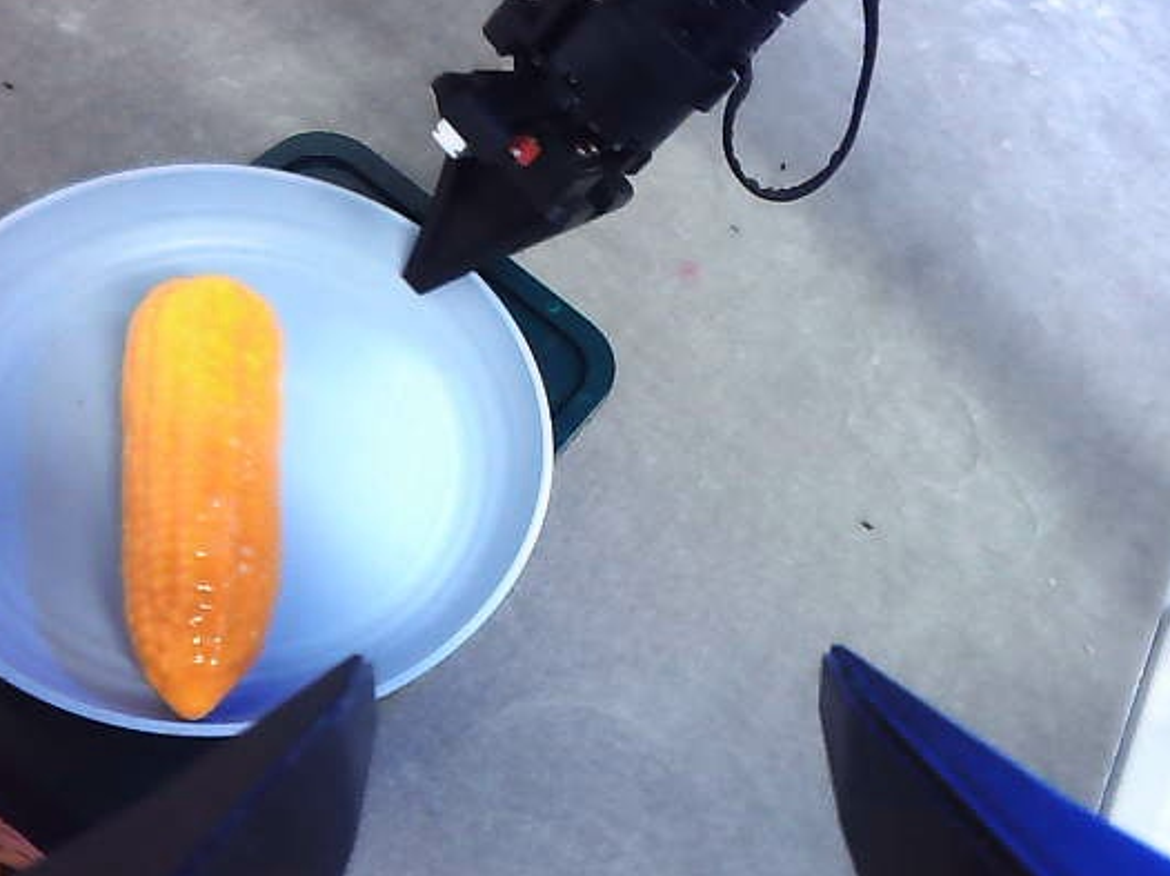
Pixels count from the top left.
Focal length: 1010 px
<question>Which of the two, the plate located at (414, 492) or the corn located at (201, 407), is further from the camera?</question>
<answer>The plate, by depth.</answer>
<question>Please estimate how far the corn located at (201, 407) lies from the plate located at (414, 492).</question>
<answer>Roughly 8.0 cm in a straight line.</answer>
